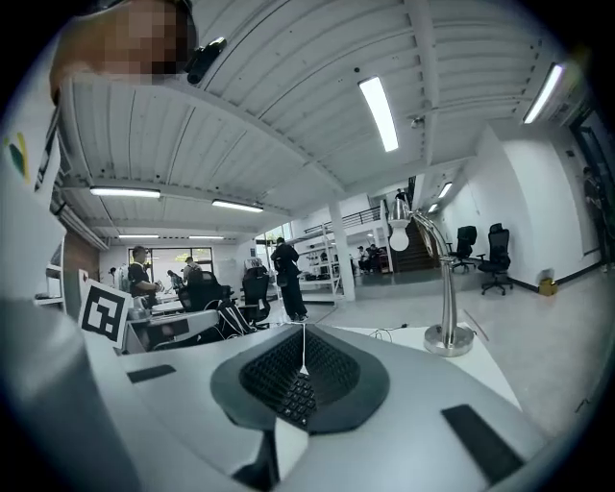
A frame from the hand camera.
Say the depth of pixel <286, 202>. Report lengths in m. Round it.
~4.01 m

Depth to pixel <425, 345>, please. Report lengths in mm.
~312 mm

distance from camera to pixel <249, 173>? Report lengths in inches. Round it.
~98 in

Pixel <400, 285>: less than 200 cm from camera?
no

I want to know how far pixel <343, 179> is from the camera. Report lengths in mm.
~3223 mm

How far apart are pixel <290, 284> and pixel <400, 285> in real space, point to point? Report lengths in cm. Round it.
~254 cm

